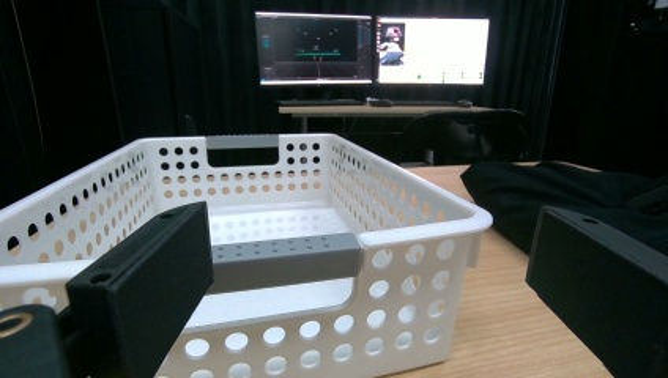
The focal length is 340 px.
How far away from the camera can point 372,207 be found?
28.3 cm

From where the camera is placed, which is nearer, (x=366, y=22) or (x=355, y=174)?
(x=355, y=174)

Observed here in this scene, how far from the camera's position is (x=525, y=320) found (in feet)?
0.694

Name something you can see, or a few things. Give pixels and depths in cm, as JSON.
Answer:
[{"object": "black garment", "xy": [567, 196], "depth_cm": 32.9}]

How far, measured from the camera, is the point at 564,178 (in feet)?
1.211

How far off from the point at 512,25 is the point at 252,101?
5.255 feet

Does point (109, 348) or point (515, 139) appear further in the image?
point (515, 139)

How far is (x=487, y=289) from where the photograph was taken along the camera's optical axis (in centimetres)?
24.4

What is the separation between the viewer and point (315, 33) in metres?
1.547

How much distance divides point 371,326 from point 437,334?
0.040 metres

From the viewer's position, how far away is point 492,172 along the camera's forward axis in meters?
0.387

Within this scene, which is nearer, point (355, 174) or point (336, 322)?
point (336, 322)

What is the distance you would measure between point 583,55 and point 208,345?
8.272 ft

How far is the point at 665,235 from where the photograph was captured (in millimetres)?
269

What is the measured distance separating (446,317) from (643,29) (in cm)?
216.7

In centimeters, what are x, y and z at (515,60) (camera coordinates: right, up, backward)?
(112.7, 78.5, -207.9)

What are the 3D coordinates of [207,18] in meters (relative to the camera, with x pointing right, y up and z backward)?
(-0.625, 0.850, -1.690)

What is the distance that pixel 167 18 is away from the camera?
45.91 inches
